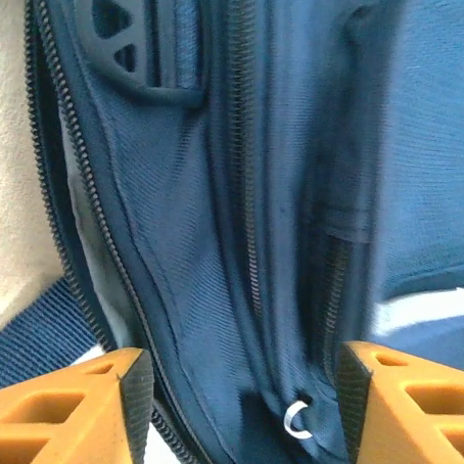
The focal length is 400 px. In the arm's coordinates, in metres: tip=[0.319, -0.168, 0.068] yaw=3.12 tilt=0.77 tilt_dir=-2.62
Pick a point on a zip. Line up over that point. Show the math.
Zip: pixel (167, 432)
Spot straight below the gripper: (187, 334)
Offset right in the image ≈ -0.005 m
Offset up in the image ≈ -0.030 m
Image right, in the arm's axes = (cos(yaw), sin(yaw)) = (cos(3.12), sin(3.12)) = (-1.000, 0.022)
Image up, in the arm's axes = (-sin(yaw), cos(yaw)) = (-0.022, -1.000)
Move = offset right × image right + offset up × image up = -0.005 × (-1.000, 0.022) + (-0.030) × (-0.022, -1.000) = (0.006, 0.030) m
New position = tip + move = (0.319, -0.168) + (0.006, 0.030) = (0.325, -0.138) m
Distance to move = √(0.006² + 0.030²) = 0.031 m
Already lined up (within 0.02 m)? 0.031 ≥ 0.02, so no
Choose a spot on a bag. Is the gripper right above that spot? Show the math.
Bag: pixel (283, 157)
Spot straight below the gripper: (187, 334)
Offset right in the image ≈ 0.025 m
Offset up in the image ≈ 0.050 m
Image right, in the arm's axes = (cos(yaw), sin(yaw)) = (cos(3.12), sin(3.12)) = (-1.000, 0.022)
Image up, in the arm's axes = (-sin(yaw), cos(yaw)) = (-0.022, -1.000)
Move = offset right × image right + offset up × image up = 0.025 × (-1.000, 0.022) + 0.050 × (-0.022, -1.000) = (-0.026, -0.049) m
New position = tip + move = (0.319, -0.168) + (-0.026, -0.049) = (0.293, -0.217) m
Distance to move = √((-0.026)² + (-0.049)²) = 0.055 m
Lined up (within 0.02 m)? 0.055 ≥ 0.02, so no
